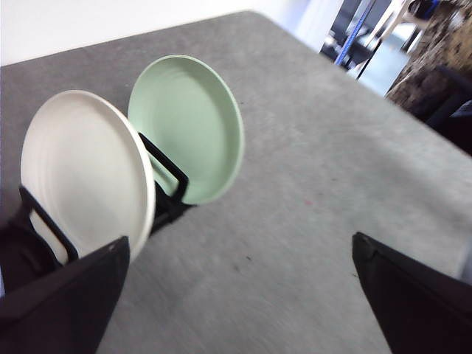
How much lateral travel brings the tool tip in line with the pale green plate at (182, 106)?
8.4 cm to the left
Along the gripper's pointing direction, would the pale green plate lie beyond a 30 cm advance?
Yes
